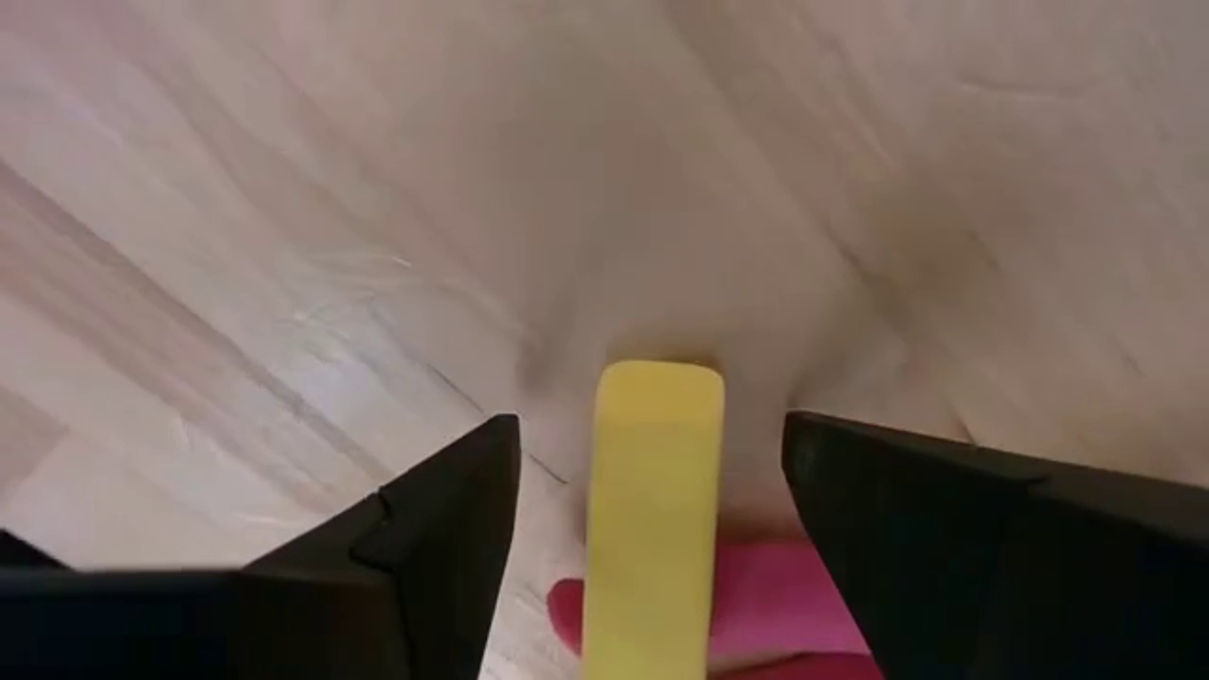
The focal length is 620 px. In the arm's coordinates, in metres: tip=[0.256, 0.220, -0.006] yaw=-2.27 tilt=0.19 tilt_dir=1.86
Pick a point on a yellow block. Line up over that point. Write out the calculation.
Yellow block: pixel (654, 510)
Spot straight below the gripper: (660, 441)
Error right in the picture ~ 0.000 m
Error up in the picture ~ -0.003 m
Picture right, in the arm's axes = (cos(yaw), sin(yaw)) = (cos(-2.27), sin(-2.27)) = (-0.644, -0.765)
Picture up, in the arm's axes = (-sin(yaw), cos(yaw)) = (0.765, -0.644)
Move = error right * picture right + error up * picture up = 0.000 * (-0.644, -0.765) + (-0.003) * (0.765, -0.644) = (-0.002, 0.002) m
Target = tip + move = (0.256, 0.220) + (-0.002, 0.002) = (0.254, 0.222) m
Distance to move = sqrt((-0.002)**2 + 0.002**2) = 0.003 m
Lined up to begin with (within 0.02 m)? 0.003 < 0.02, so yes
